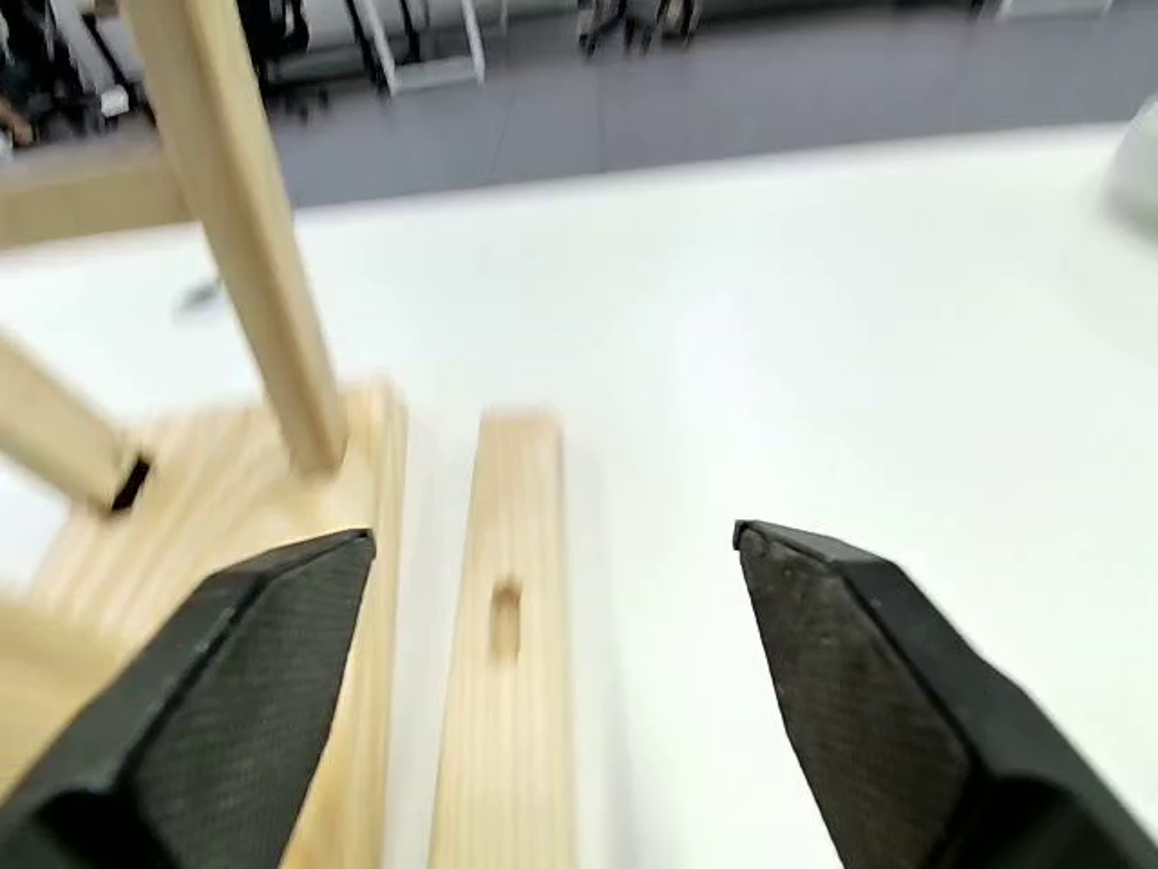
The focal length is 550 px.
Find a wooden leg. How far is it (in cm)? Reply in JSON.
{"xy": [199, 73], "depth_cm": 14.7}
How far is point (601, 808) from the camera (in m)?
0.169
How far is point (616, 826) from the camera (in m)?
0.166
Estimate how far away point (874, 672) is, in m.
0.062
